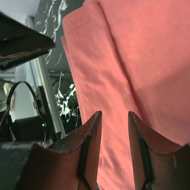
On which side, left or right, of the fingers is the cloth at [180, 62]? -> right
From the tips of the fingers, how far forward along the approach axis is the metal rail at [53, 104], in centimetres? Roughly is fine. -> 13
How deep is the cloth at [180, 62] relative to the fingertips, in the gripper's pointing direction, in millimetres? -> 22
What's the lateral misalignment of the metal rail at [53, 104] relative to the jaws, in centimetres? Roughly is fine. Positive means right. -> -14
